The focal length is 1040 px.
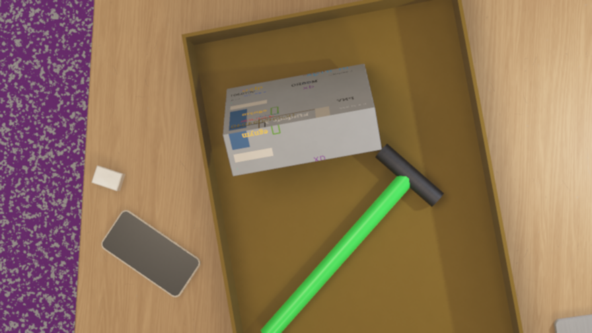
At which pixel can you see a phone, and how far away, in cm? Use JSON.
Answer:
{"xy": [150, 253], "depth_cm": 154.5}

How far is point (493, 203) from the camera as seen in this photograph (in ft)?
4.815

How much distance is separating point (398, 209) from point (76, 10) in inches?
42.98

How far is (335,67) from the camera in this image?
1543 millimetres

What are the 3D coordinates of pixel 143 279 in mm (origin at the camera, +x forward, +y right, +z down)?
(1553, -228, 170)

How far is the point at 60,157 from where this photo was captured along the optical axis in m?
2.302

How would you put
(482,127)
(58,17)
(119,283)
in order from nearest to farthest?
(482,127), (119,283), (58,17)

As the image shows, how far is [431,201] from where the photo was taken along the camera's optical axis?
1502 mm

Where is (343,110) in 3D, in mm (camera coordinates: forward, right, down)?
(1378, 64, -75)

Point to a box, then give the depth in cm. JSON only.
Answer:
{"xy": [300, 120], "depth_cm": 137.4}

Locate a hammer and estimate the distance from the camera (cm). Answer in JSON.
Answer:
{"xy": [357, 233], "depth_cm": 150.6}

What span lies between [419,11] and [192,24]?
0.340m

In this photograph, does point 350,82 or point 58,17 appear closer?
point 350,82

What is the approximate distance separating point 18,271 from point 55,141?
298 mm

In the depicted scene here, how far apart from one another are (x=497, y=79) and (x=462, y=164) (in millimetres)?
136

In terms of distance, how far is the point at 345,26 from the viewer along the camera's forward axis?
1544mm

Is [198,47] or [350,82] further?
[198,47]

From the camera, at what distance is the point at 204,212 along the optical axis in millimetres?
1551

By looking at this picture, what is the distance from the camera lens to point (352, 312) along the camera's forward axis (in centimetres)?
152.7

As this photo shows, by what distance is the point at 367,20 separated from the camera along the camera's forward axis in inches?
60.73

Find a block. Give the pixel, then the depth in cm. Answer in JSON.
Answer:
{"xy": [108, 178], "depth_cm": 154.1}
